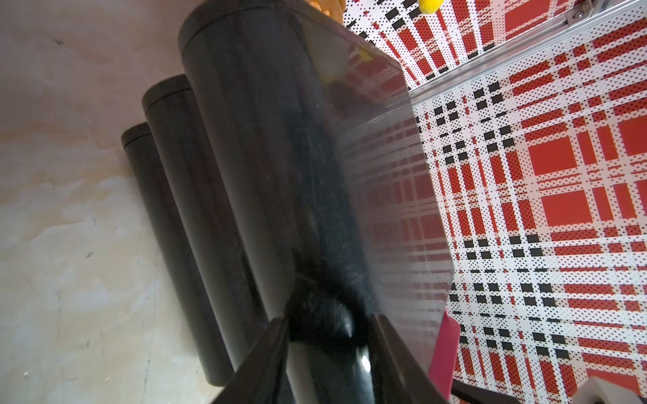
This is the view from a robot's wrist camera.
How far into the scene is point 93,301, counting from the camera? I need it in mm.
160 millimetres
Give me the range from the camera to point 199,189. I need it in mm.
128 millimetres
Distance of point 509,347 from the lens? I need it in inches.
23 inches
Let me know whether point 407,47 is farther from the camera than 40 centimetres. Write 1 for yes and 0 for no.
1
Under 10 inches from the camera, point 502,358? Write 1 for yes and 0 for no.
0
